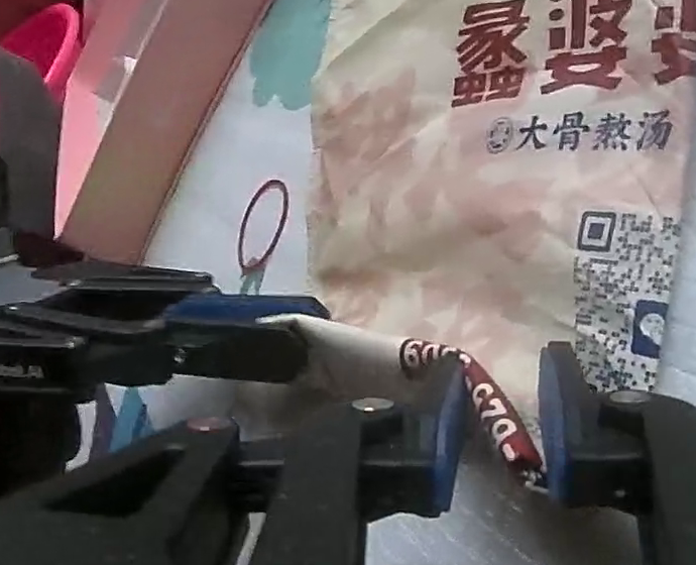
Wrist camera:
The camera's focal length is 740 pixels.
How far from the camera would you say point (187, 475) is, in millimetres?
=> 83mm
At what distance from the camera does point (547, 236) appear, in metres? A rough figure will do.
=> 0.17m
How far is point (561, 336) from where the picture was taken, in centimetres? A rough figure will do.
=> 16cm
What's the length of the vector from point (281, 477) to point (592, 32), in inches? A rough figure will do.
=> 5in
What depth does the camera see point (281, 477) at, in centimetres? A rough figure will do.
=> 8cm
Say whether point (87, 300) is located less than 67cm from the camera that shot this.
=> yep
